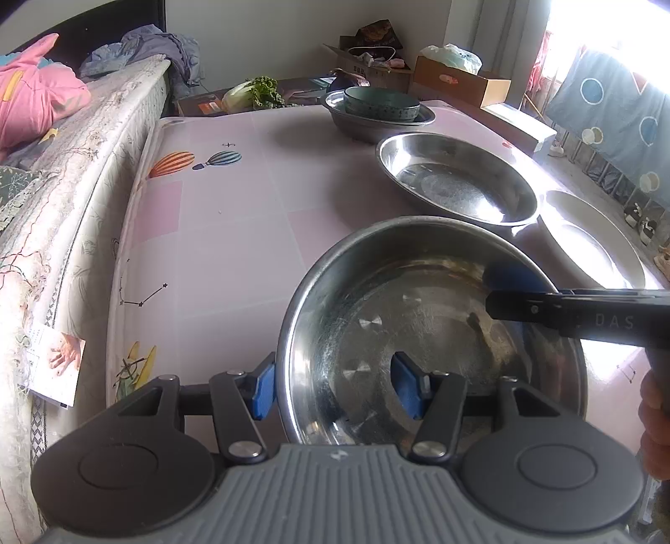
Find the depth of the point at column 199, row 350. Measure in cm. Approx. 19.0 cm
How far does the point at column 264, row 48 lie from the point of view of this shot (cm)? Approx. 137.7 cm
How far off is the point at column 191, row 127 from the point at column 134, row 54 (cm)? Approx. 101.6 cm
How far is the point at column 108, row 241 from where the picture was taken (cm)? Approx. 37.7 cm
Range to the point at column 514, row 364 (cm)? Approx. 16.7 cm
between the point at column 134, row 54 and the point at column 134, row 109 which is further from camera The point at column 134, row 54
